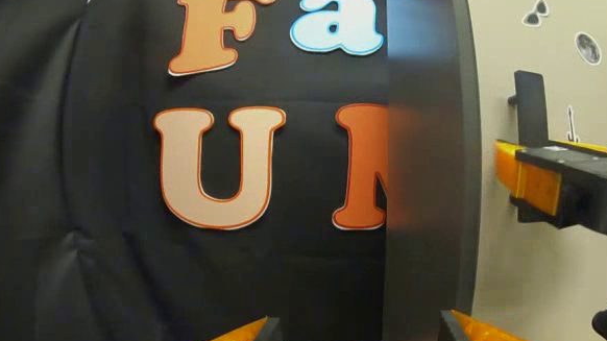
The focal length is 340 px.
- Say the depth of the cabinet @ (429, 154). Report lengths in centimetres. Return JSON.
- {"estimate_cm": 35.8}
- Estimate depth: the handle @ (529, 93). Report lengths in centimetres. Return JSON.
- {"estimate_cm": 22.8}
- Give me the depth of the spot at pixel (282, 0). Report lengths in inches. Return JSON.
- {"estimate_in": 29.9}
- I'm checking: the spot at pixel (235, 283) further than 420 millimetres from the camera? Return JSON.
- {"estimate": true}
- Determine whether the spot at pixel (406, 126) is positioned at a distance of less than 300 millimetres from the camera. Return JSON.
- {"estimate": false}
